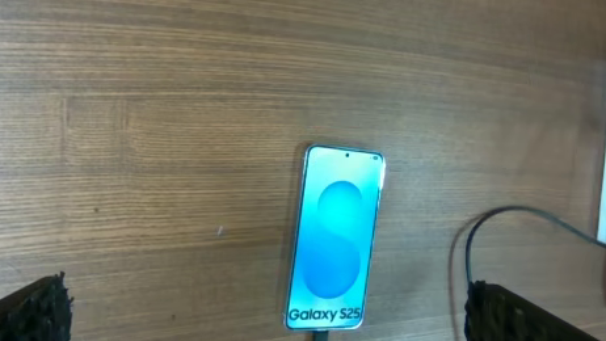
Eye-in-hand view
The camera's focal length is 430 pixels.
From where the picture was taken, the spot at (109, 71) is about 10.6 inches away.
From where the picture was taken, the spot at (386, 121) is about 14.2 inches away.
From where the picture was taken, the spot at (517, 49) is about 16.3 inches away.
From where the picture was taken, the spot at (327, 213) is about 13.3 inches away.
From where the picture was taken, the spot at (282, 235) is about 13.1 inches away.
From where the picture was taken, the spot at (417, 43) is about 14.4 inches away.
